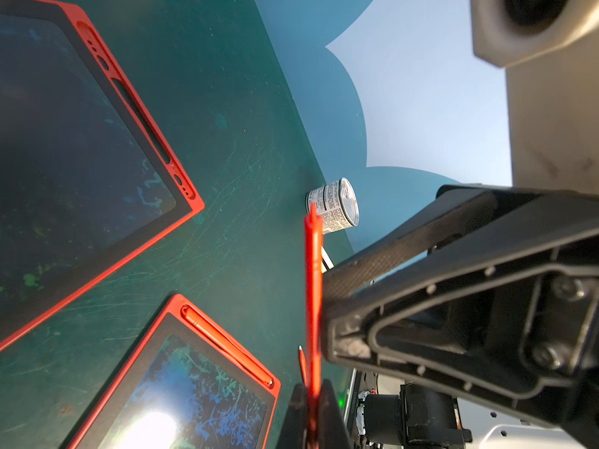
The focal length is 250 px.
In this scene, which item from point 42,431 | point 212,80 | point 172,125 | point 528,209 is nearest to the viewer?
point 528,209

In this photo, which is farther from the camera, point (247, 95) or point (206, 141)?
point (247, 95)

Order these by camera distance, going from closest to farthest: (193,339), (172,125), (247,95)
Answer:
(193,339), (172,125), (247,95)

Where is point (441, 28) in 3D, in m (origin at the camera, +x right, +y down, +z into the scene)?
(0.221, -0.281, 0.398)

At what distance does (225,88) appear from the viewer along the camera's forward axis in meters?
0.295

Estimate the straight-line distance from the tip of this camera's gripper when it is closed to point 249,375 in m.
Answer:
0.154

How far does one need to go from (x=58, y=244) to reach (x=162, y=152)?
95mm

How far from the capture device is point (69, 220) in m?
0.145

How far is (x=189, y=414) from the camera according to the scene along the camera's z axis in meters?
0.169

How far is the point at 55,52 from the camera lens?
0.535 ft

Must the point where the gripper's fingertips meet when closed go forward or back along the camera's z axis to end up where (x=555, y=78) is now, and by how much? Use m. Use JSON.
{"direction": "back", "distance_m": 0.017}

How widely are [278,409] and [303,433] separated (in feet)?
0.695

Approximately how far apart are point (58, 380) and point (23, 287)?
45mm

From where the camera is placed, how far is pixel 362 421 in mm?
368

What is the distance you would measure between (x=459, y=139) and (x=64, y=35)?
1.694 ft

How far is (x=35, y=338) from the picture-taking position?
4.80 inches

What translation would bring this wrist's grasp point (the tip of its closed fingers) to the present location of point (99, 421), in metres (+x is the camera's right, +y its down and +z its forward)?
(-0.110, 0.040, 0.039)

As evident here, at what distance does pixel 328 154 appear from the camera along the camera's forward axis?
1.661 feet

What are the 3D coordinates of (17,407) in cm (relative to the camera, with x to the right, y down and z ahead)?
(-12.4, 7.5, 11.1)

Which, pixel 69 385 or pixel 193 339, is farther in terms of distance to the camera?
pixel 193 339

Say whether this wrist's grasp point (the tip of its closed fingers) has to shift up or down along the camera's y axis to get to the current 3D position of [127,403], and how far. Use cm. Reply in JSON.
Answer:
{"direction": "down", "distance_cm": 4.0}

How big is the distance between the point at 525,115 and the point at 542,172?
20 mm

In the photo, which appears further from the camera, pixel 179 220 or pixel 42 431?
pixel 179 220

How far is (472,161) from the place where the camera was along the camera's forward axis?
0.456 m

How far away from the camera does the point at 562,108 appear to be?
7.6 cm

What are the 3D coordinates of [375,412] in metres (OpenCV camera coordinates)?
(0.112, 0.259, 0.348)
